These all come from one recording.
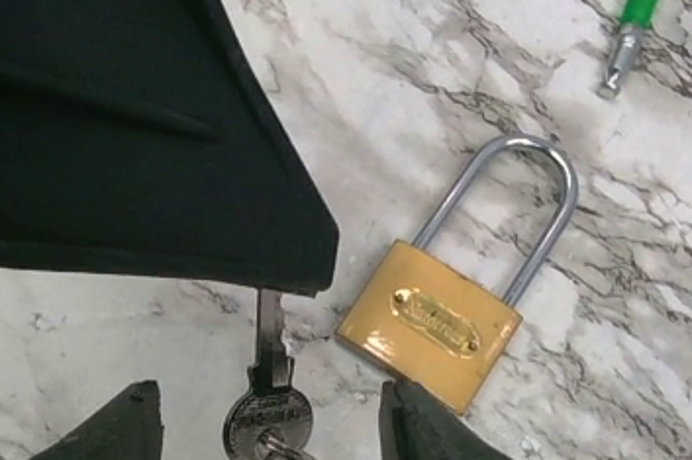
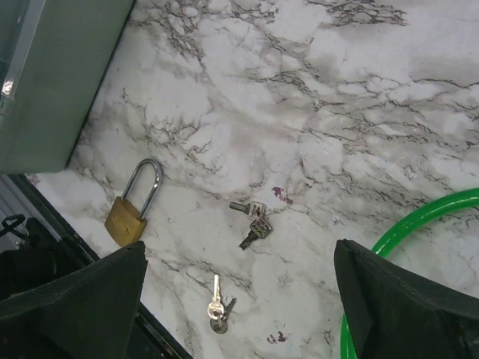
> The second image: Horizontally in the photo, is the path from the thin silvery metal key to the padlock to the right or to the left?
Left
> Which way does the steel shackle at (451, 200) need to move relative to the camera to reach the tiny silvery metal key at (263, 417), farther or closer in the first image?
Closer
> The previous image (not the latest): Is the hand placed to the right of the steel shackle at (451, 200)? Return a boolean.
False
